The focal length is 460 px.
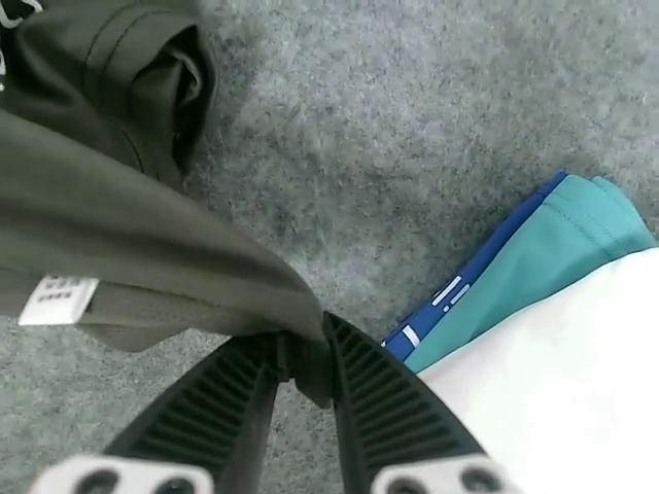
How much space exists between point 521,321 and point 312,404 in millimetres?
109

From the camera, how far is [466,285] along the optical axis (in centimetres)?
22.1

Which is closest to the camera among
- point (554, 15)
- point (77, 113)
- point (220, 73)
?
point (77, 113)

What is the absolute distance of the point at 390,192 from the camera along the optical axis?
228 mm

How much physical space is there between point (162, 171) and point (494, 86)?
0.534 ft

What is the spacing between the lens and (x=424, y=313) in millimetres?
225

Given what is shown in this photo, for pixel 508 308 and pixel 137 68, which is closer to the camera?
pixel 137 68

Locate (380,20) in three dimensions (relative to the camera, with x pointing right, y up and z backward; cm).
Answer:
(1.9, 10.6, -21.7)

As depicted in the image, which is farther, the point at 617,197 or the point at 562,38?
the point at 562,38

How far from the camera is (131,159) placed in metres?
0.176

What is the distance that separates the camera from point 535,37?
233 mm

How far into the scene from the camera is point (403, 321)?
234mm

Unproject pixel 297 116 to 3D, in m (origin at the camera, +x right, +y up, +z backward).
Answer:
(-0.020, 0.061, -0.215)

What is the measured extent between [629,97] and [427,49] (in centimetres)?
11.7

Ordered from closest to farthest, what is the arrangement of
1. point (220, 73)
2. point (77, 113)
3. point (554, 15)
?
point (77, 113) < point (220, 73) < point (554, 15)

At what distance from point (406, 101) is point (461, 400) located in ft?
0.459

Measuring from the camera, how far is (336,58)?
21.5 centimetres

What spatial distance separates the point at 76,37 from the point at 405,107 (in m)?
0.139

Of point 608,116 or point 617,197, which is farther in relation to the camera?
point 608,116

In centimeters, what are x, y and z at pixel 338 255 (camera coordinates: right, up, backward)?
(-0.1, -0.4, -22.7)

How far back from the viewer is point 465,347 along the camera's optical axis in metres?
0.211

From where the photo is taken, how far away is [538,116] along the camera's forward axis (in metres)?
0.239

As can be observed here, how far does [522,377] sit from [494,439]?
0.030 metres
